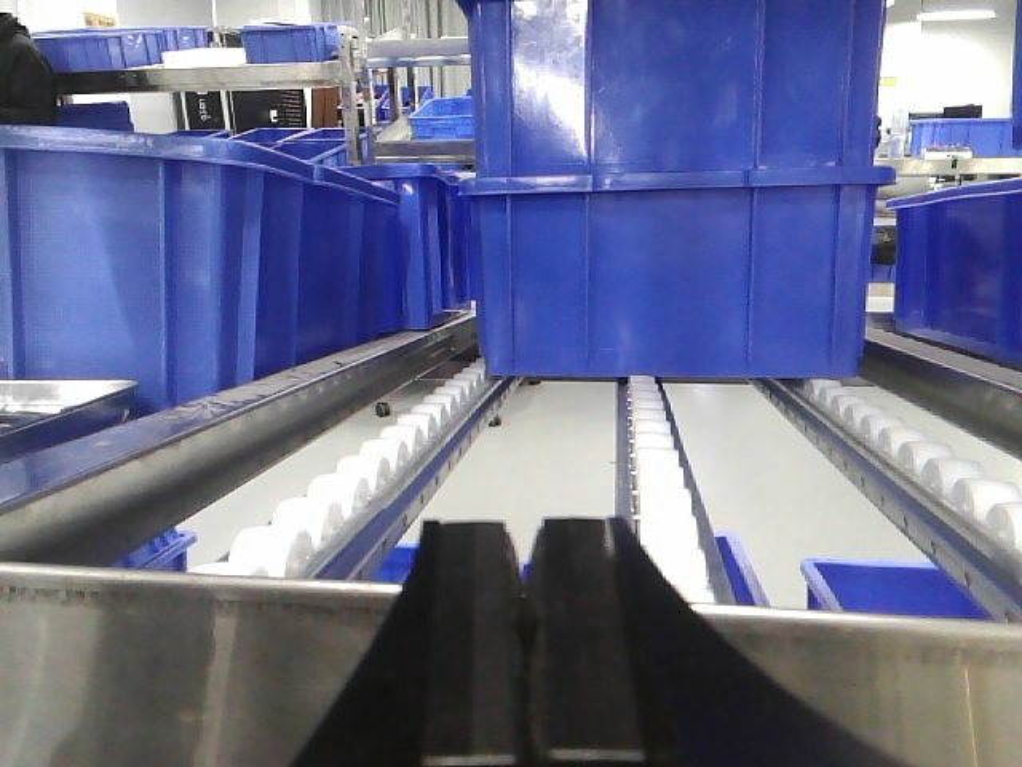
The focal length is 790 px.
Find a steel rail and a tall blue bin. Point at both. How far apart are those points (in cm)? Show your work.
Steel rail: at (194, 670), depth ≈ 18.1 cm
Tall blue bin: at (671, 208), depth ≈ 62.1 cm
Difference across the image ≈ 27.2 cm
Depth difference = 62.1 - 18.1 = 44.0 cm
Straight-line distance = sqrt(difference across the image^2 + depth difference^2) = sqrt(27.2^2 + 44.0^2) = 51.7 cm
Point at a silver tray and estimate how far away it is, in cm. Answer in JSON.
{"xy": [48, 400], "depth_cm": 45.7}
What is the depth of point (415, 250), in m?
0.844
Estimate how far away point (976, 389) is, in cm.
63.6
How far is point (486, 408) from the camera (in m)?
0.733
